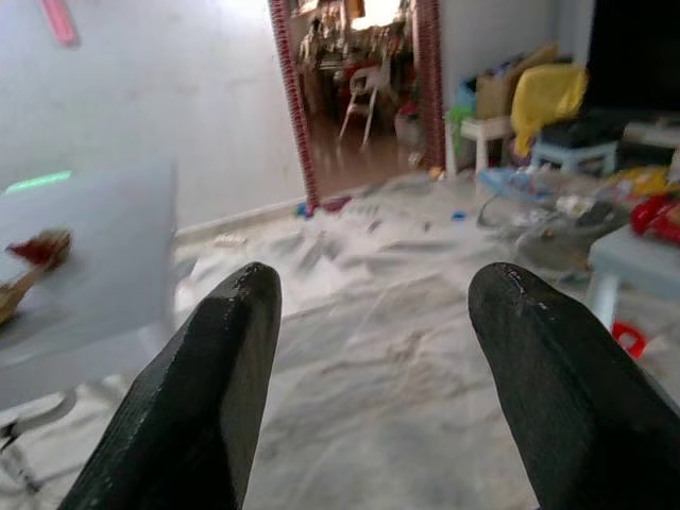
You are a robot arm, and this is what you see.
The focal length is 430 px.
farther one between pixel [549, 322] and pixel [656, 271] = pixel [656, 271]
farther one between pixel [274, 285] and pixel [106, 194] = pixel [106, 194]
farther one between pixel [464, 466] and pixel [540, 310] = pixel [464, 466]
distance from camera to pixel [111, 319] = 0.409 metres
